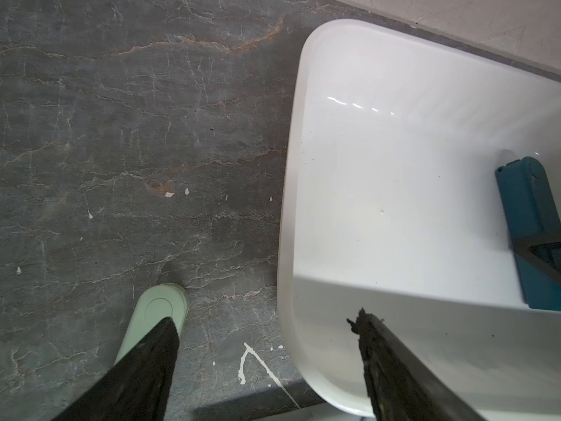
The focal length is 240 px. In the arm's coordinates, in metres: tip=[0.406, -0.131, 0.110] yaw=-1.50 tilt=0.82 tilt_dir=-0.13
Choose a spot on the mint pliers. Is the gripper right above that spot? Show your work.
Mint pliers: at (159, 309)
Going straight down, the gripper lands at: (245, 313)
Offset right in the picture ≈ -0.058 m
Offset up in the picture ≈ 0.005 m
Picture right, in the arm's axes = (cos(yaw), sin(yaw)) = (cos(-1.50), sin(-1.50)) = (0.071, -0.997)
Picture up, in the arm's axes = (-sin(yaw), cos(yaw)) = (0.997, 0.071)
Move = offset right × picture right + offset up × picture up = -0.058 × (0.071, -0.997) + 0.005 × (0.997, 0.071) = (0.001, 0.058) m
Target = tip + move = (0.406, -0.131) + (0.001, 0.058) = (0.407, -0.073) m
Distance to move = √(0.001² + 0.058²) = 0.058 m
Lined up (within 0.02 m)? 0.058 ≥ 0.02, so no
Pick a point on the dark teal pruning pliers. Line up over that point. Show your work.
Dark teal pruning pliers: at (530, 219)
Going straight down, the gripper lands at: (245, 313)
Offset right in the picture ≈ 0.269 m
Offset up in the picture ≈ 0.073 m
Picture right, in the arm's axes = (cos(yaw), sin(yaw)) = (cos(-1.50), sin(-1.50)) = (0.071, -0.997)
Picture up, in the arm's axes = (-sin(yaw), cos(yaw)) = (0.997, 0.071)
Move = offset right × picture right + offset up × picture up = 0.269 × (0.071, -0.997) + 0.073 × (0.997, 0.071) = (0.092, -0.263) m
Target = tip + move = (0.406, -0.131) + (0.092, -0.263) = (0.498, -0.394) m
Distance to move = √(0.092² + (-0.263)²) = 0.279 m
Lined up before the move (within 0.02 m)? 0.279 ≥ 0.02, so no
